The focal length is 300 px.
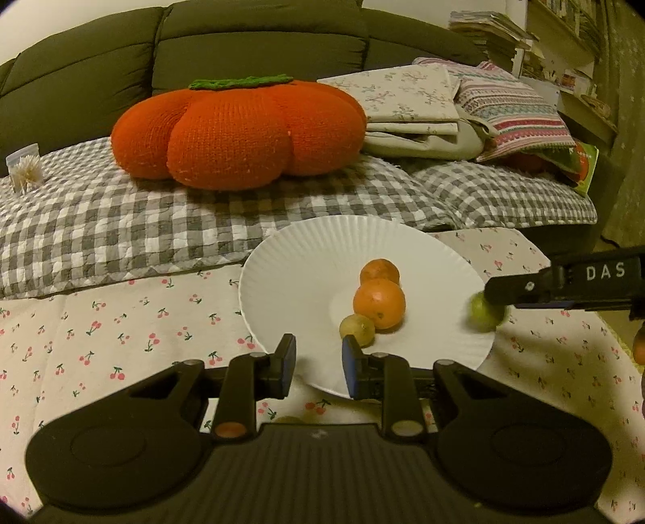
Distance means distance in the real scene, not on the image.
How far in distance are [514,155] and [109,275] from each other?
0.750 meters

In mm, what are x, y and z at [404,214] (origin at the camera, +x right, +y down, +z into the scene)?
(104, -69, 352)

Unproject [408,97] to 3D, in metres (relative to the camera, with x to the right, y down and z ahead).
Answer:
(0.172, -0.335, 0.492)

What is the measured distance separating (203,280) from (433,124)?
0.459 meters

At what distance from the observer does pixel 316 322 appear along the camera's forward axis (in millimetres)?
240

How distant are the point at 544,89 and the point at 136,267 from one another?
1.616 m

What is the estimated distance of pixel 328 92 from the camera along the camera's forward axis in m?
0.338

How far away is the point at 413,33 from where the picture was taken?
0.691 meters

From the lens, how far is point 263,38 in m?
0.601

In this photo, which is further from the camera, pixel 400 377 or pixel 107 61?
pixel 107 61

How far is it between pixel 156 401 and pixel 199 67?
2.672 feet

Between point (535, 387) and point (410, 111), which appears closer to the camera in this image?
point (535, 387)

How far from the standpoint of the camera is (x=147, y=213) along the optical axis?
278mm

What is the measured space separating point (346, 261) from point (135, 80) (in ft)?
2.433

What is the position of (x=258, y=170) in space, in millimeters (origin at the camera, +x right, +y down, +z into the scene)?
(-59, -100, 282)

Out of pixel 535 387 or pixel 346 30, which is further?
pixel 346 30

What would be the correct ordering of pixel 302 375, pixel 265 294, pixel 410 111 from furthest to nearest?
pixel 410 111 > pixel 265 294 > pixel 302 375

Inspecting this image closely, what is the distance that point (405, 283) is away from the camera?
0.283 m

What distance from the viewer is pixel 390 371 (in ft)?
0.301

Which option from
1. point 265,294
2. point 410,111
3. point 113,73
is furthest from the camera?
point 113,73

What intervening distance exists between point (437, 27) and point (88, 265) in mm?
1175

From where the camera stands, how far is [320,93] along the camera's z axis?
32.1cm

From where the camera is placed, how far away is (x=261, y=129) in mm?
268
